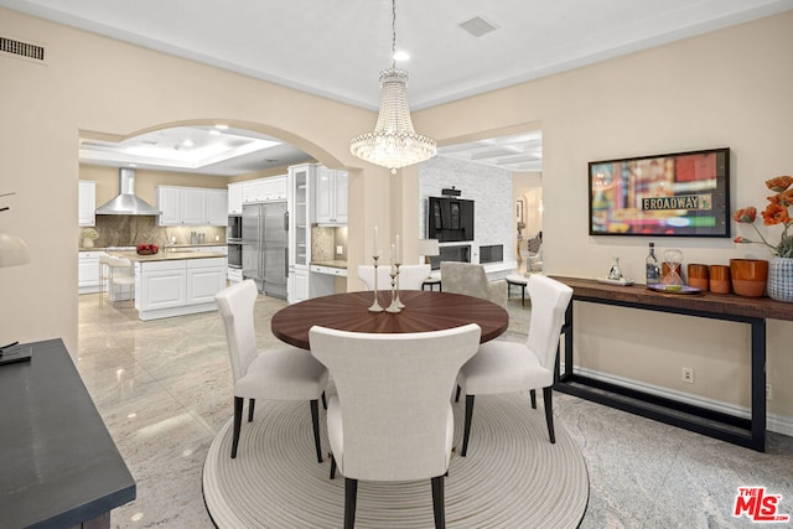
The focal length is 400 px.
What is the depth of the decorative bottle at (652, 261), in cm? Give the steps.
Edges: (653, 242), (652, 284)
True span ≈ 31.5 cm
Span in pixels = √((653 − 652)² + (284 − 242)²) = 42 px
Depth = focal length × true span / span in pixels = 400 × 31.5 / 42 = 300.0 cm
